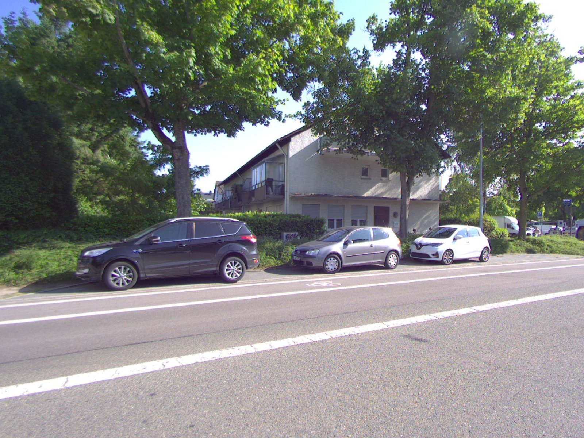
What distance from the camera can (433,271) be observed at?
37.2 feet

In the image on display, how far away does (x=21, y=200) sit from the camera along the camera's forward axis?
13039 mm

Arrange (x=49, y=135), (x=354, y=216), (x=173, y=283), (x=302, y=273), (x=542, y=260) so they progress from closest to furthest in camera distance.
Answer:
1. (x=173, y=283)
2. (x=302, y=273)
3. (x=49, y=135)
4. (x=542, y=260)
5. (x=354, y=216)

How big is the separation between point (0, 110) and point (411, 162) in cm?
1557

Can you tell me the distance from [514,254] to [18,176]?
21.3 metres

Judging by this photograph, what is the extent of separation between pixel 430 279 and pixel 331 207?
49.4 ft

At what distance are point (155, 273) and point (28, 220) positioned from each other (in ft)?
25.7

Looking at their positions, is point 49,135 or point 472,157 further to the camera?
point 472,157

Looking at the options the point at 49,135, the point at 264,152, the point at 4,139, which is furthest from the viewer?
the point at 264,152

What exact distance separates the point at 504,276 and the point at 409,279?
9.64ft

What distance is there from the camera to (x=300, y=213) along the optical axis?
19.9 metres

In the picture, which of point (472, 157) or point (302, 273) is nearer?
point (302, 273)

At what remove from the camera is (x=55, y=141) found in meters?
14.7

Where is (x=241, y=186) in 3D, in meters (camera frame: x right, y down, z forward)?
(-4.45, -2.78, 32.21)

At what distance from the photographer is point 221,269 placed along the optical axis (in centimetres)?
978

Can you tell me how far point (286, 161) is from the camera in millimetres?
23377

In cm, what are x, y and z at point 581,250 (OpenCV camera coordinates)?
(1688, 173, 1976)

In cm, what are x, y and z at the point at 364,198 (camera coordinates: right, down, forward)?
(509, -138, 2486)

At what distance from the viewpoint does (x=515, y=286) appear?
7913 millimetres

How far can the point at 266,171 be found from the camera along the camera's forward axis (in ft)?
91.1

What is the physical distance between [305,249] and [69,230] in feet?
29.4

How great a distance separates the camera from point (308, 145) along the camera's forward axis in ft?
77.2

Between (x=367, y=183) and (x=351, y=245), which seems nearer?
(x=351, y=245)
